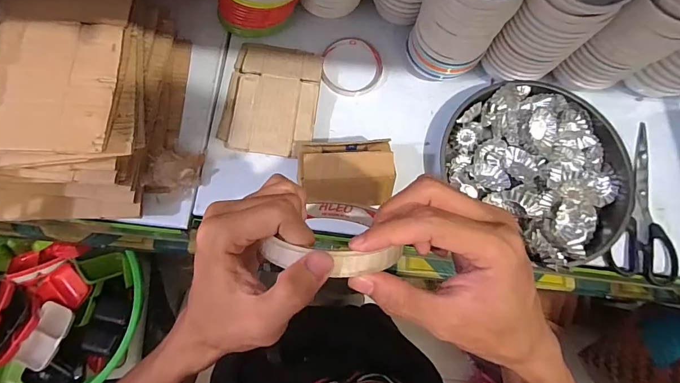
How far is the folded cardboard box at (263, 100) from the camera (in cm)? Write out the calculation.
Edge pixels: (278, 47), (260, 154)
Physical span ~ 13.6 cm
Span in the image = sqrt((278 - 260)**2 + (154 - 47)**2) = 109 px
Focal length ~ 370 px
Distance = focal length * physical span / span in the image = 370 * 13.6 / 109 = 46.2 cm
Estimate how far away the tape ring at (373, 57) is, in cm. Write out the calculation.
Edge pixels: (321, 69), (383, 69)
Physical span ~ 8.3 cm
Span in the image = 383 - 321 = 62 px
Distance = focal length * physical span / span in the image = 370 * 8.3 / 62 = 49.5 cm
